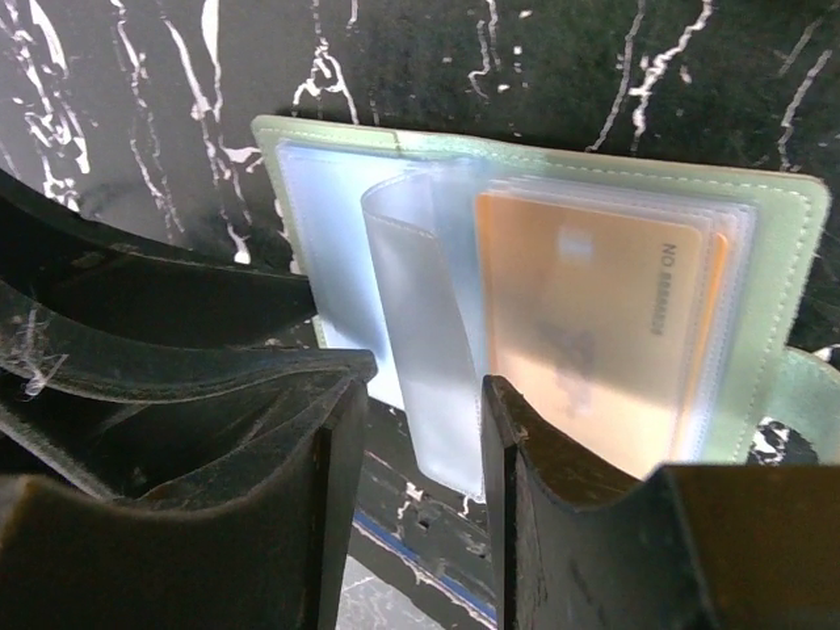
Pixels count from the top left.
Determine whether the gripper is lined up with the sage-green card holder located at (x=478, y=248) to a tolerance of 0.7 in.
No

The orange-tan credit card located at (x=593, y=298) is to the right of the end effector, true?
Yes

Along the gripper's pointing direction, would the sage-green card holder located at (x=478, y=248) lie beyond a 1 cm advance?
Yes

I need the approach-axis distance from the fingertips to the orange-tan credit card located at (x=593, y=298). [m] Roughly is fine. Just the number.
0.01

